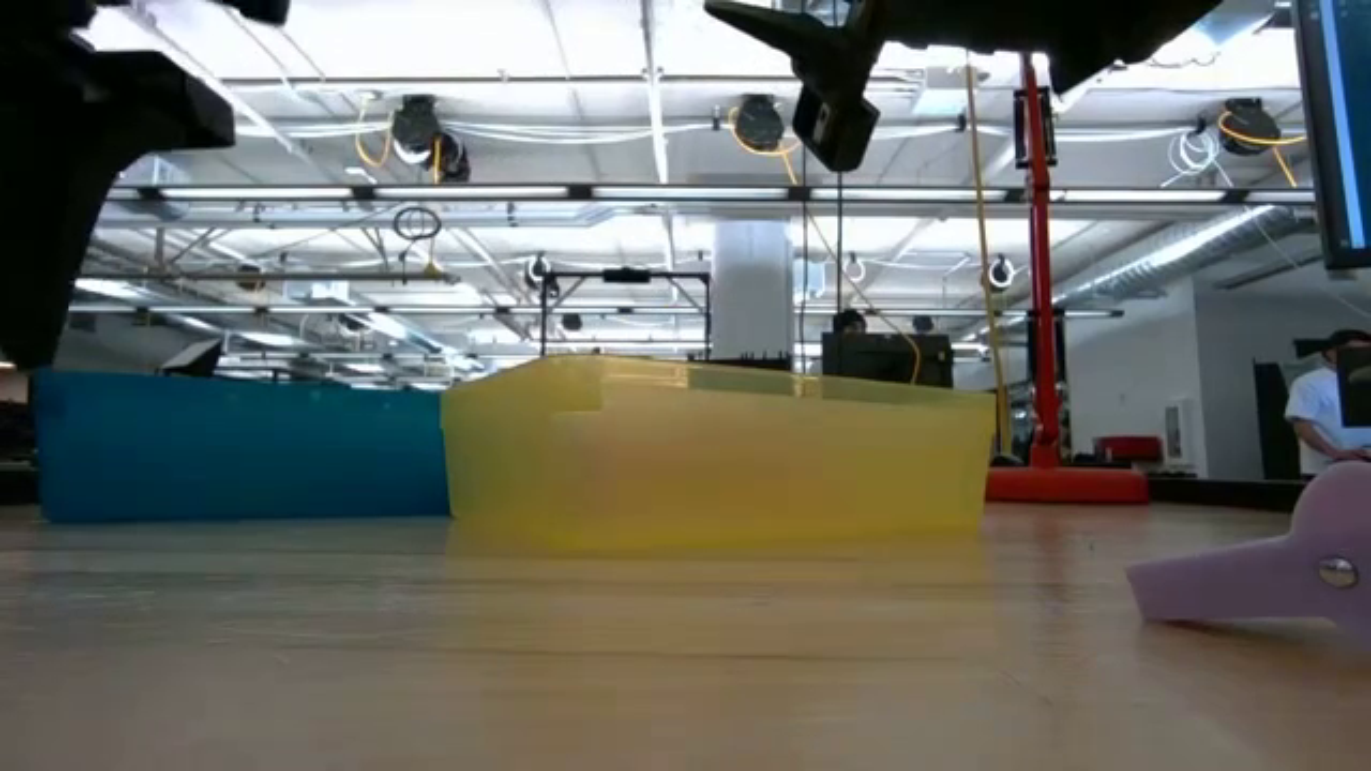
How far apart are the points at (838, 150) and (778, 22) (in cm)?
7.1
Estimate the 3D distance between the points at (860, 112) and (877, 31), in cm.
3.7
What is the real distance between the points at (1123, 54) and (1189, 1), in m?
0.046
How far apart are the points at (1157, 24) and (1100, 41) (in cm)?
4.0
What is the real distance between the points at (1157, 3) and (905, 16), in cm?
13.7
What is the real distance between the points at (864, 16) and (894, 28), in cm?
1.6
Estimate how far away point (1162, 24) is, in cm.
36.5
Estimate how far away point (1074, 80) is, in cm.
37.2
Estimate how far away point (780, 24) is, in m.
0.320
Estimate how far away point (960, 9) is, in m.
0.329
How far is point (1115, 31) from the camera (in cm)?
35.4
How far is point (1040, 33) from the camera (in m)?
0.354
